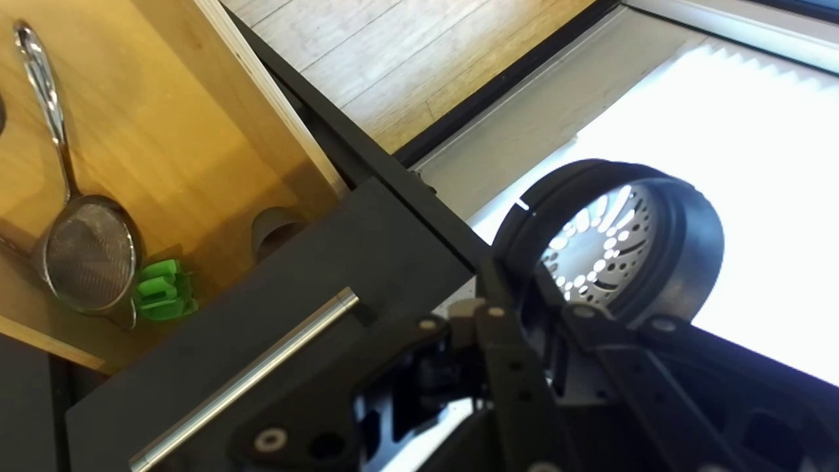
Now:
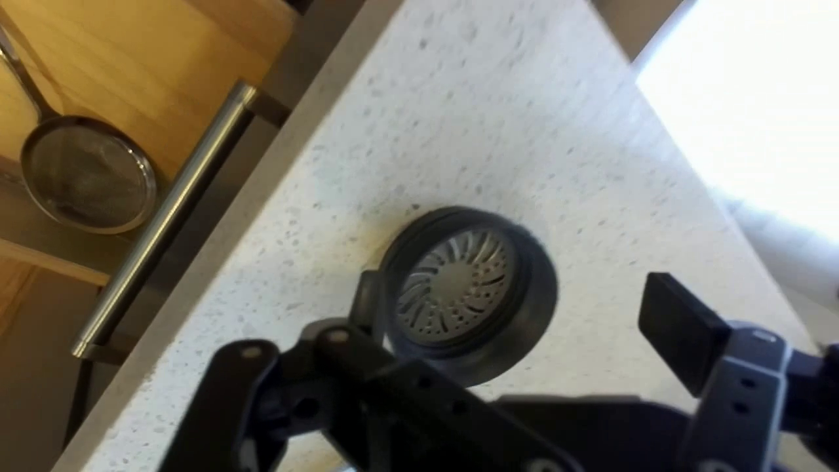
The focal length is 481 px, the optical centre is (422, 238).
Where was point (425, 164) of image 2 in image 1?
hidden
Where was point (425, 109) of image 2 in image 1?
hidden
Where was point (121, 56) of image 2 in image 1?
[154, 149]
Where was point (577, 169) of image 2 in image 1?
hidden
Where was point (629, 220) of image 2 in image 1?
hidden
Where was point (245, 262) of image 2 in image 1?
hidden
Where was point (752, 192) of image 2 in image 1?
hidden
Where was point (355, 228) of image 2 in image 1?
hidden
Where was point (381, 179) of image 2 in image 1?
hidden
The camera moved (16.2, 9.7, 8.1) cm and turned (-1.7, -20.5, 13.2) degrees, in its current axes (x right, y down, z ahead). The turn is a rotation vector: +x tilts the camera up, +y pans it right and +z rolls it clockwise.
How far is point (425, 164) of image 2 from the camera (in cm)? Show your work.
In image 1: hidden, so can't triangulate
Depth ≈ 20.9 cm
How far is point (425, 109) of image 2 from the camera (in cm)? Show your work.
In image 1: hidden, so can't triangulate
Depth ≈ 19.7 cm
